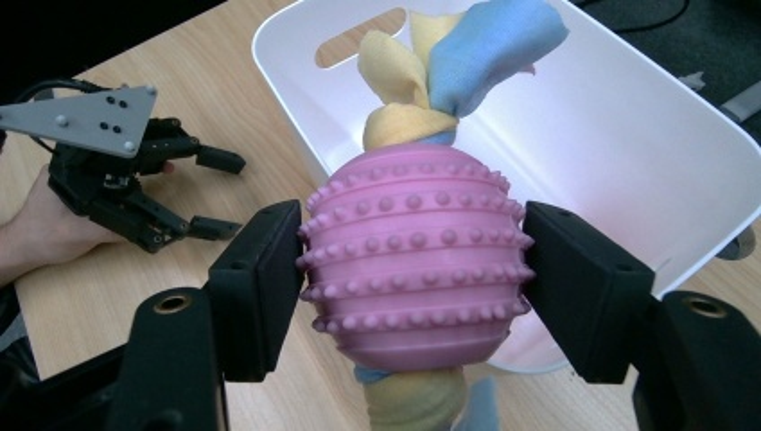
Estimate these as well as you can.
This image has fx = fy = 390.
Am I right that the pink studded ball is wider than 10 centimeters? No.
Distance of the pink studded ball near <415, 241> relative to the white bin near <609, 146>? ~24.2 centimeters.
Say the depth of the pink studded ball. ~7.6 centimeters.
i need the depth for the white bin ~26.0 centimeters.
